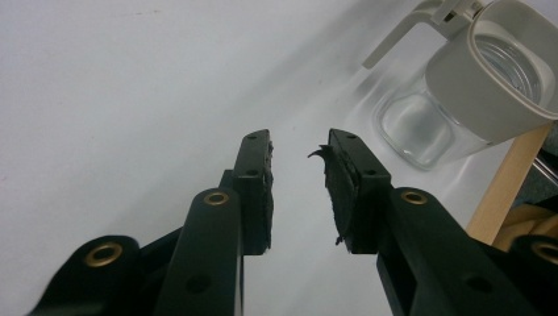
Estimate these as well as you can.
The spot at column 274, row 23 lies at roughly 267 millimetres from the camera.
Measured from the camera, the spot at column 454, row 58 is 170 millimetres away.
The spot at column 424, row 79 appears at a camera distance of 209 millimetres.
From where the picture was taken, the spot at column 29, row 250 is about 167 millimetres away.
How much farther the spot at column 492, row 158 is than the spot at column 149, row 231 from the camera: 89 millimetres.
